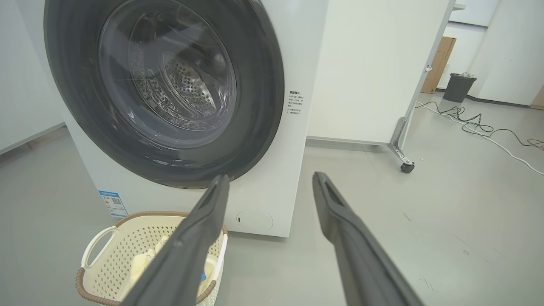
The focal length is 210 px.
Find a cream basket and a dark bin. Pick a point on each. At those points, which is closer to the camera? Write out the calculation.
Cream basket: at (127, 242), depth ≈ 53.7 cm
Dark bin: at (458, 86), depth ≈ 238.7 cm
Comparison: 53.7 < 238.7
Closer to the camera: cream basket
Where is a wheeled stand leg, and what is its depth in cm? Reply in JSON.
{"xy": [396, 149], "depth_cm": 113.6}
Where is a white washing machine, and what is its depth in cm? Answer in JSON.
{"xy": [293, 140], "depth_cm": 47.3}
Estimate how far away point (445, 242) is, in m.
0.703
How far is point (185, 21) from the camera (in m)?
0.379
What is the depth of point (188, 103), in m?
0.491
